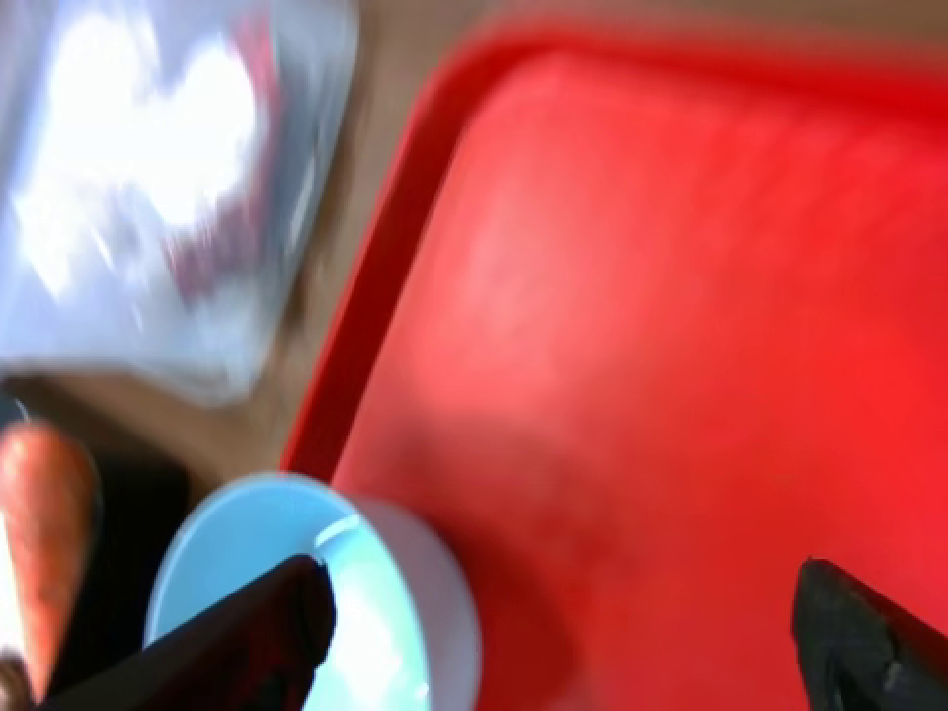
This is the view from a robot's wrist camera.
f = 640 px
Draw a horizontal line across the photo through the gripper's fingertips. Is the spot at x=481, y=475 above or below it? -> Above.
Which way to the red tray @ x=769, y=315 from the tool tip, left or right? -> Right.
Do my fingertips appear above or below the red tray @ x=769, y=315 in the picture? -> Below.
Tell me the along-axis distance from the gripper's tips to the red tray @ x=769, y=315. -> Roughly 104 mm.
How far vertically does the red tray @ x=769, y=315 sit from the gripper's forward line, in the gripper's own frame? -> Up by 4 mm.
